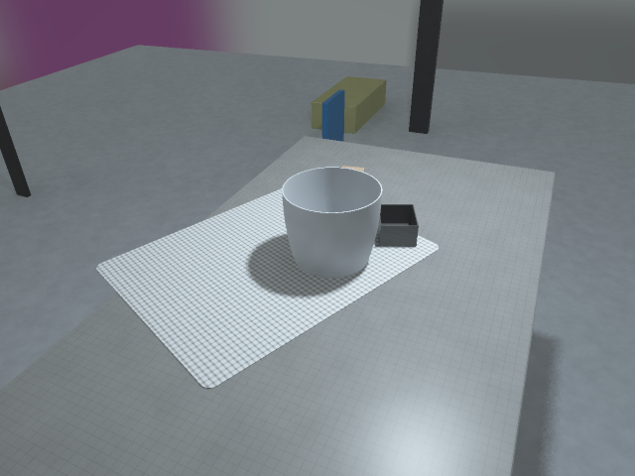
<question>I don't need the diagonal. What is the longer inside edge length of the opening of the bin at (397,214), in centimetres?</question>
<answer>8.4</answer>
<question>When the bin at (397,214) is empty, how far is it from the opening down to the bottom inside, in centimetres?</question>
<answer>4.7</answer>
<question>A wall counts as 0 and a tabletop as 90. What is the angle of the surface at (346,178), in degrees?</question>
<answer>1</answer>
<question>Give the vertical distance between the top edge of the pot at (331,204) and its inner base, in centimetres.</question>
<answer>14.7</answer>
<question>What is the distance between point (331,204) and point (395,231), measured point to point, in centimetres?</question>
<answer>13.9</answer>
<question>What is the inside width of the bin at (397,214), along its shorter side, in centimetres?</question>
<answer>7.0</answer>
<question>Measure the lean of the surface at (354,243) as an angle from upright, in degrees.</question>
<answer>6</answer>
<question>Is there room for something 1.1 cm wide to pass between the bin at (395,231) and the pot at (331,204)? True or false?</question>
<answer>True.</answer>
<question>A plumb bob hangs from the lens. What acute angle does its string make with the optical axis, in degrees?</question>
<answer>57</answer>
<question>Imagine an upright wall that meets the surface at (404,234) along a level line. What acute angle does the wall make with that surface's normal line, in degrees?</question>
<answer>90</answer>
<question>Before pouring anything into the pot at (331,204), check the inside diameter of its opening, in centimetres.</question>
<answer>17.8</answer>
